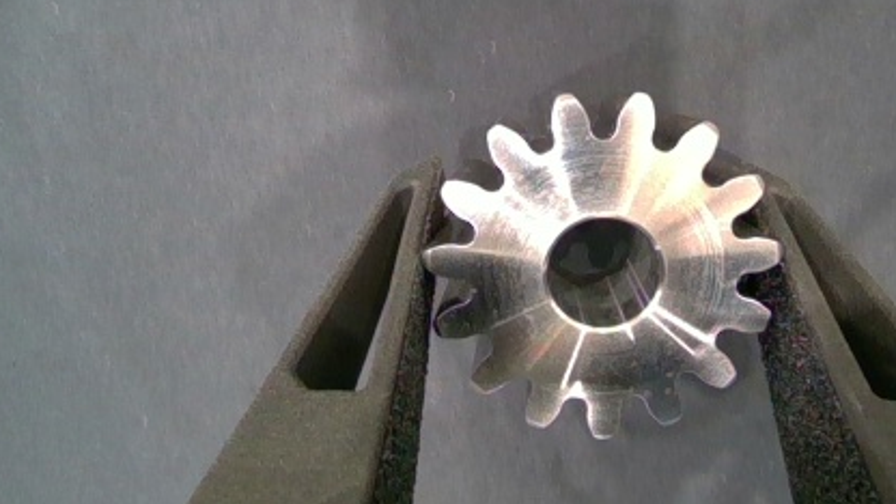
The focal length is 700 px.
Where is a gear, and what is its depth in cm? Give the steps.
Position in the image: (593, 313)
Edge pixels: (565, 95), (632, 393)
Apparent size = √((632 − 565)² + (393 − 95)²) = 305 px
Physical size ≈ 4.4 cm
Depth = focal length × physical size ÷ apparent size = 700 × 4.4 ÷ 305 = 10.1 cm
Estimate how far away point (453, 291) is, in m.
0.108
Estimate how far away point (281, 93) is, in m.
0.135
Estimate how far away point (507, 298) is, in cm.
10.0
